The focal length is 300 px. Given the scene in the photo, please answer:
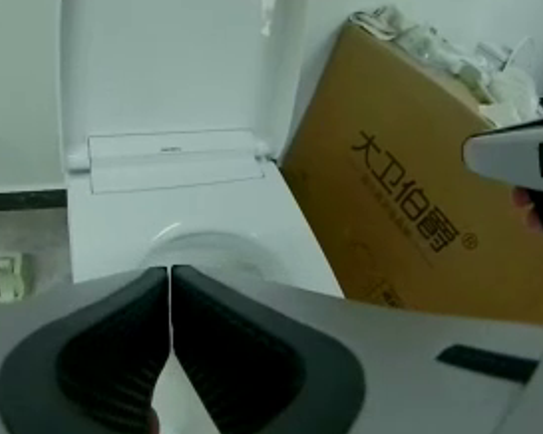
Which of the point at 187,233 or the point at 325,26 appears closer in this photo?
the point at 187,233

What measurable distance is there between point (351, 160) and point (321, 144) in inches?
4.98

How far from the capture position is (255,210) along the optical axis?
0.501 meters

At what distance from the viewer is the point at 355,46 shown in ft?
2.393

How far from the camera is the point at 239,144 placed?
52.4 cm

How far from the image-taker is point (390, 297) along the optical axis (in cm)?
81.5

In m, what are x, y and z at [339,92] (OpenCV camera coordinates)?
(0.202, -0.330, 0.819)

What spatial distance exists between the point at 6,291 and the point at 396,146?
0.987m

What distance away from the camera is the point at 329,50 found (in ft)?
2.595

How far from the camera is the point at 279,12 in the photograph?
416mm

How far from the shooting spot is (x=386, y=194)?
0.770 metres

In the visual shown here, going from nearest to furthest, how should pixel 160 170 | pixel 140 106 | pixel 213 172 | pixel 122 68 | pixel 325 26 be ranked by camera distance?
1. pixel 122 68
2. pixel 140 106
3. pixel 160 170
4. pixel 213 172
5. pixel 325 26

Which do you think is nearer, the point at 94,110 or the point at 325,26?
the point at 94,110

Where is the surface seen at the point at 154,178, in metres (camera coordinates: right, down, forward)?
(-0.181, -0.056, 0.449)

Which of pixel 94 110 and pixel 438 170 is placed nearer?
pixel 94 110

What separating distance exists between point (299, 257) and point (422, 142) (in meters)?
0.397

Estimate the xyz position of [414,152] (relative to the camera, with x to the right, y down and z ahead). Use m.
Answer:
(0.321, -0.127, 0.680)

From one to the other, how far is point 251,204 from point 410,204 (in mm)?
410

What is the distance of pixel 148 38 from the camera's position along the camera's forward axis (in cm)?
34.2

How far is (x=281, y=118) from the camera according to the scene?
1.725 feet

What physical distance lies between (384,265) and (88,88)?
777mm

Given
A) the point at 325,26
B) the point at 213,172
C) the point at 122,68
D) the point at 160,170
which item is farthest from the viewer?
the point at 325,26

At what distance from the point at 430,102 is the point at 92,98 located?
65.7cm
